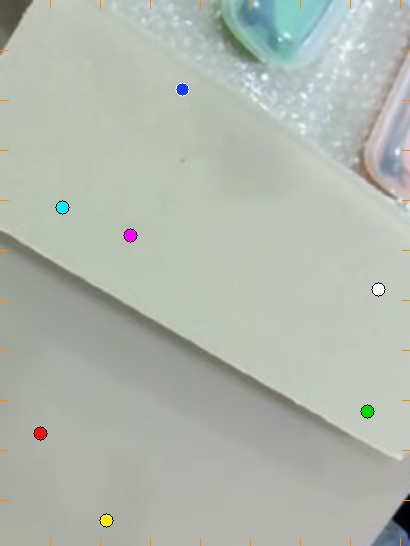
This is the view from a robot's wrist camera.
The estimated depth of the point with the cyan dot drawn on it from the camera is 36.4 cm.
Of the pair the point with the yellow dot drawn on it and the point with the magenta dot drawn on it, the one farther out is the point with the yellow dot drawn on it.
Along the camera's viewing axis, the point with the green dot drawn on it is 45.4 cm out.
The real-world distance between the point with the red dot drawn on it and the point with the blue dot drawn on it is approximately 22.2 cm.
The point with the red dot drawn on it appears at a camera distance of 43.0 cm.
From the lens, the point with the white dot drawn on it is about 40.5 cm away.
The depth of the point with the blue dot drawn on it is 33.2 cm.
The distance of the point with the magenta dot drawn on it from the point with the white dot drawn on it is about 13.8 cm.
